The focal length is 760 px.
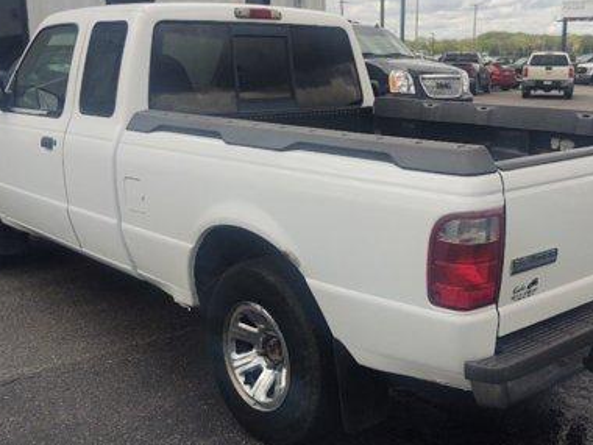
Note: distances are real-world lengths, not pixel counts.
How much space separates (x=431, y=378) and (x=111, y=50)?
2.65 meters

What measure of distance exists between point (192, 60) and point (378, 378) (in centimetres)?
215

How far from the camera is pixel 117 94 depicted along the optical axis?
4.10 meters

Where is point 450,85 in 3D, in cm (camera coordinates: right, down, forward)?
(266, -238, 1300)

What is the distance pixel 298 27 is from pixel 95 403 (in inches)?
97.9

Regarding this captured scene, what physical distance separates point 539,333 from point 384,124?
266cm

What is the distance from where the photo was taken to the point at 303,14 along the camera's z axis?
186 inches

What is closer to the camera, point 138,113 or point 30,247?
point 138,113

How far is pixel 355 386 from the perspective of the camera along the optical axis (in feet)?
9.87

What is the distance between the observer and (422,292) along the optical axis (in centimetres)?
257

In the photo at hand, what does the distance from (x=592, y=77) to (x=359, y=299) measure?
142ft

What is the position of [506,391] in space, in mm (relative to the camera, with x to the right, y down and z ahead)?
(718, 576, 2545)

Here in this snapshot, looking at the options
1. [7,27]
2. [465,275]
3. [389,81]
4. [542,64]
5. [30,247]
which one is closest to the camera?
[465,275]

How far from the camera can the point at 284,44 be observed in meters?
4.64

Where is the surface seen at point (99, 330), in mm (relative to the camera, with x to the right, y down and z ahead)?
(-1236, 678, 4865)

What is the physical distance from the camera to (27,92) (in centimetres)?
510

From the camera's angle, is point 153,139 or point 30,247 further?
point 30,247

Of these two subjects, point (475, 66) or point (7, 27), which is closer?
point (7, 27)

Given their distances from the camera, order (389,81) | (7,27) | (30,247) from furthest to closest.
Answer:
(7,27) > (389,81) > (30,247)

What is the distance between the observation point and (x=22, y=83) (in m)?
5.17

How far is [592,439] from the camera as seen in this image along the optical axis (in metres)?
3.43

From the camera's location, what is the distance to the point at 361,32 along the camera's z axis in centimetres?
1383

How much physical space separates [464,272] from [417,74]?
1047 cm
